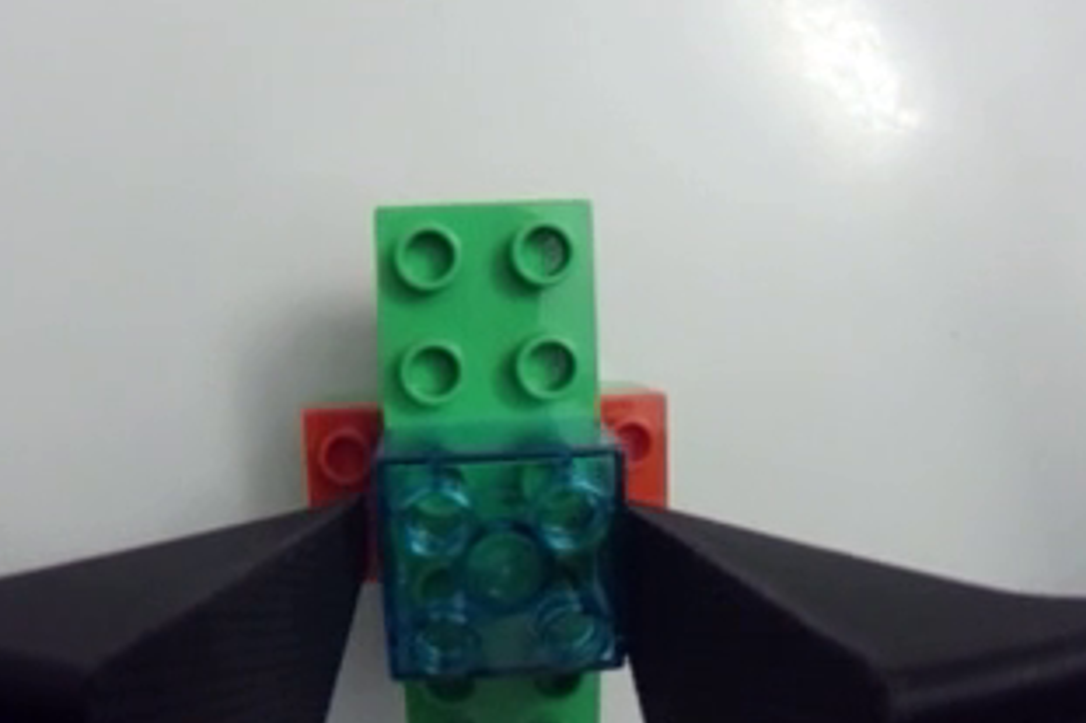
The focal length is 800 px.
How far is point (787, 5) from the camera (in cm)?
16.6
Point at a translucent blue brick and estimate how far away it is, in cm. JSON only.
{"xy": [497, 522], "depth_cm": 9.4}
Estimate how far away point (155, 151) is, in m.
0.160
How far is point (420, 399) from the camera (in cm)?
10.4
